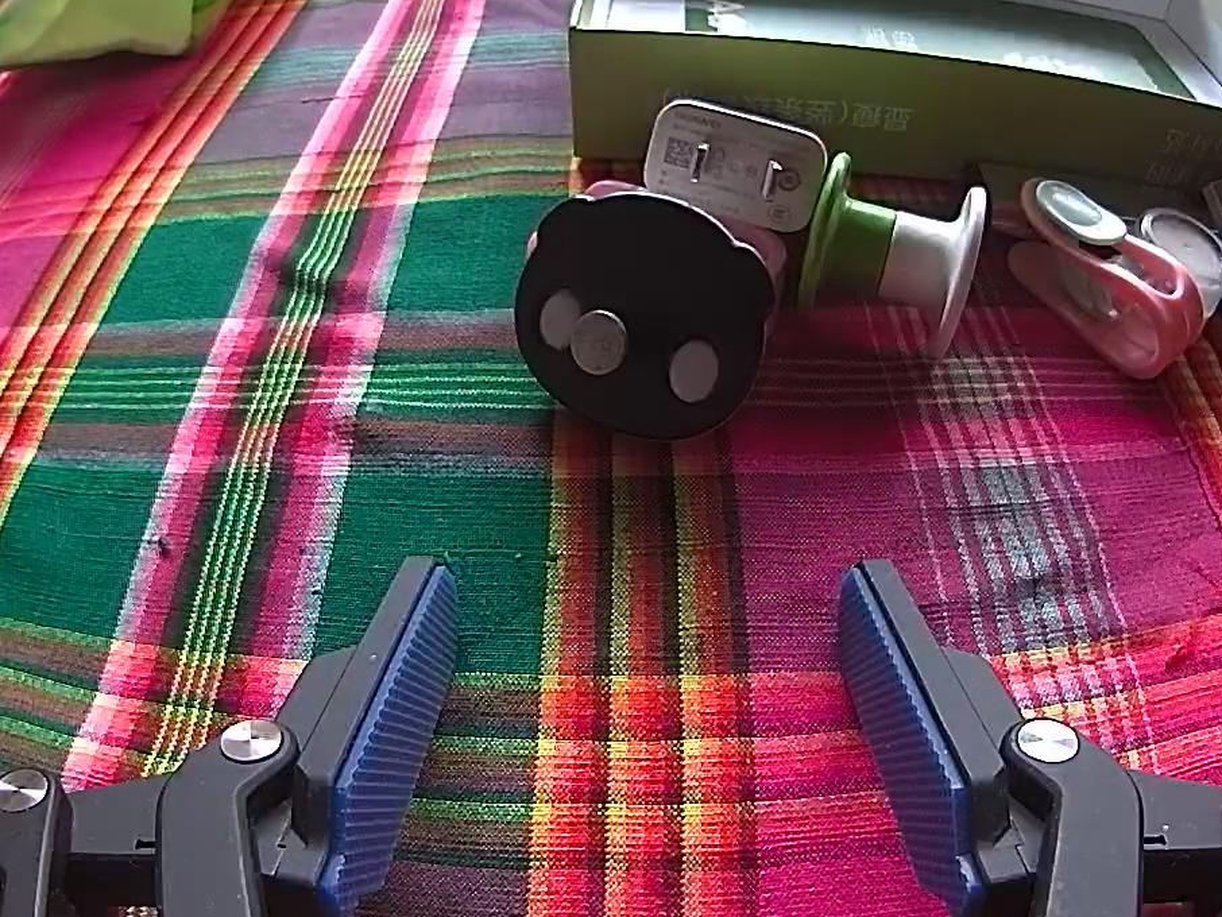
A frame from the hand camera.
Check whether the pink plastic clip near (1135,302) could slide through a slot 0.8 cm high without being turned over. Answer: No.
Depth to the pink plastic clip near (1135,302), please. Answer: 14.7 cm.
